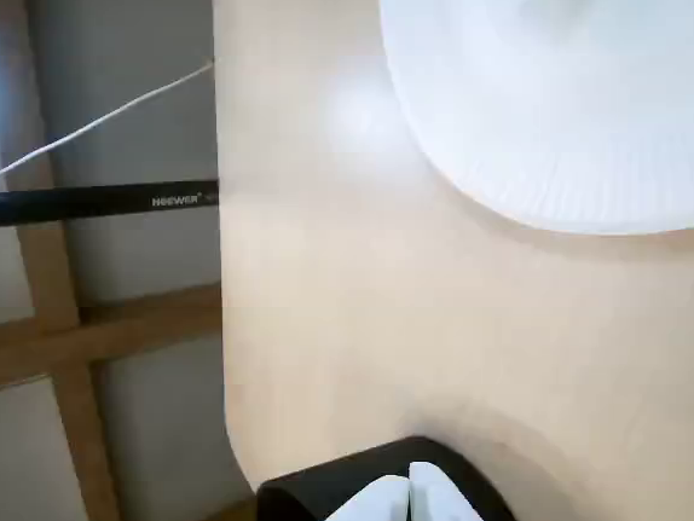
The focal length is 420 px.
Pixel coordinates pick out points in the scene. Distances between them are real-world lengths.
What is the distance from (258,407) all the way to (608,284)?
32.5cm

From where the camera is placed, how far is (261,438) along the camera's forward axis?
1.310 ft

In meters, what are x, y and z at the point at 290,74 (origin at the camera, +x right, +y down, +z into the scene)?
(-0.037, -0.119, 0.278)

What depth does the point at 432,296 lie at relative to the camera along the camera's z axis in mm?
213

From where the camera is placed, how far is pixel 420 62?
0.19 metres

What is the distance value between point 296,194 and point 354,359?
0.12 metres

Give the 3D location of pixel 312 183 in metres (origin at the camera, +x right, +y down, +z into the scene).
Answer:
(-0.023, -0.050, 0.277)

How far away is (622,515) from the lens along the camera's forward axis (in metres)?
0.16

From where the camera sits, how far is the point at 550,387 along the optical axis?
17.6cm

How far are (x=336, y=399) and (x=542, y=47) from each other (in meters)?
0.23

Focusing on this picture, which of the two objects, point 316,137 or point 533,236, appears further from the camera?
point 316,137

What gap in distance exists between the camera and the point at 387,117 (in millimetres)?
220

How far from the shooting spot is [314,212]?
27.9cm

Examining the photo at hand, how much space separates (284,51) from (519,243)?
0.648 feet

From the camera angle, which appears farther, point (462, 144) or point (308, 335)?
point (308, 335)

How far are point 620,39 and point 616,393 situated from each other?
11.7 cm

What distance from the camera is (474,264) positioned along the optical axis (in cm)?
19.2

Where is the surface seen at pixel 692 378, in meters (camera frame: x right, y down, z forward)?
(0.110, 0.038, 0.142)

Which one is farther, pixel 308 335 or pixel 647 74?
pixel 308 335

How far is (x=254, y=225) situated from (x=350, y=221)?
12.5 cm

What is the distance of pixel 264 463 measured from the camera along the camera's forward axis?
402 mm
